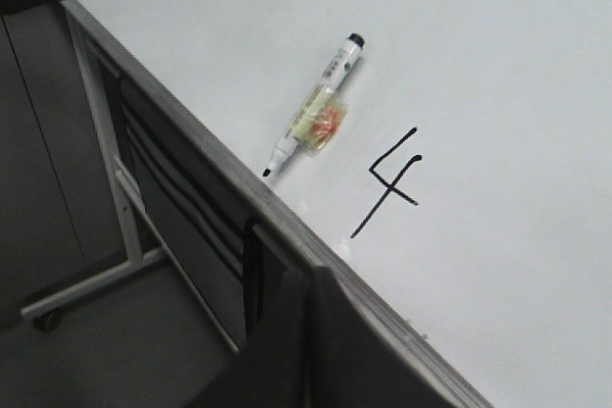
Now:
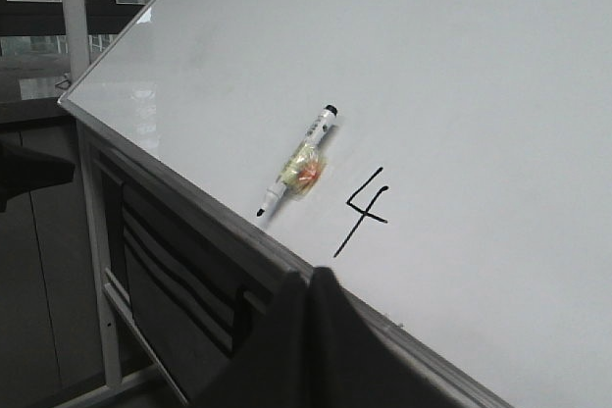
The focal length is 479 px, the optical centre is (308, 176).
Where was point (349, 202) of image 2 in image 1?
[372, 169]
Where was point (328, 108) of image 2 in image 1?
[352, 38]
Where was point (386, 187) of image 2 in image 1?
[420, 157]
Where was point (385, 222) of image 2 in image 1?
[415, 204]
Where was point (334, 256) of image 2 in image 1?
[352, 237]
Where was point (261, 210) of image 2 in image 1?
[267, 170]
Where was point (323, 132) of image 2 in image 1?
[344, 72]
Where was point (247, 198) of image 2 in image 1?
[254, 143]
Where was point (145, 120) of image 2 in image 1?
[135, 18]
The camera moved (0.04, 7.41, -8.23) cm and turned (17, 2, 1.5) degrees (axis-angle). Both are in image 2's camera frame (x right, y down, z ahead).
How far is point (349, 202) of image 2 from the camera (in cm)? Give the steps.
In image 1: (372, 169)
Lens distortion: small
With the camera's turn undone = (372, 169) rotated by (-17, -2, -1.5) degrees = (359, 313)
Shift in y = 313 - 202 = 111 px
Pixels from centre = 313 - 176 = 137 px
Depth = (focal length · move down - pixels from centre · move ahead) / shift = (479 · 7.41 - 137 · (-8.23)) / 111 = (3549.39 - (-1127.51)) / 111 = 4676.9 / 111 = 42.1 cm
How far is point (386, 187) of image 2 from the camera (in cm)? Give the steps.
In image 1: (420, 157)
Lens distortion: small
With the camera's turn undone = (420, 157) rotated by (-17, -2, -1.5) degrees = (407, 299)
Shift in y = 299 - 187 = 112 px
Pixels from centre = 299 - 176 = 123 px
Depth = (focal length · move down - pixels from centre · move ahead) / shift = (479 · 7.41 - 123 · (-8.23)) / 112 = (3549.39 - (-1012.29)) / 112 = 4561.68 / 112 = 40.7 cm
